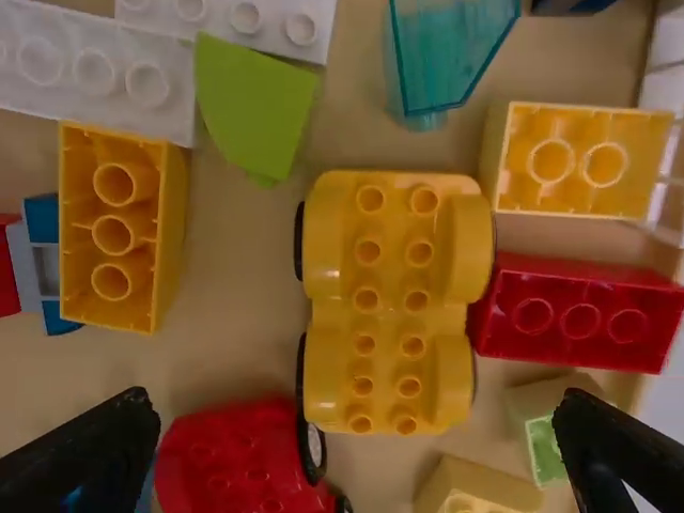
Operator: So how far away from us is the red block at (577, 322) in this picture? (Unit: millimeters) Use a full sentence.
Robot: From the lens, the red block at (577, 322) is about 140 millimeters away.
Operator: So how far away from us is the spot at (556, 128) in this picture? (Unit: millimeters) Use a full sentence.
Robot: From the lens, the spot at (556, 128) is about 122 millimeters away.
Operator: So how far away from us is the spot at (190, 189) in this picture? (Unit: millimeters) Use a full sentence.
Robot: From the lens, the spot at (190, 189) is about 149 millimeters away.
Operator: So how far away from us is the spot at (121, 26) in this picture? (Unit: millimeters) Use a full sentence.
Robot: From the lens, the spot at (121, 26) is about 123 millimeters away.
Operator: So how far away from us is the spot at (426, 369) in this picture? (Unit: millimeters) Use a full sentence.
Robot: From the lens, the spot at (426, 369) is about 142 millimeters away.
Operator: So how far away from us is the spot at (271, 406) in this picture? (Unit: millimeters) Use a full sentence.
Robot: From the lens, the spot at (271, 406) is about 157 millimeters away.
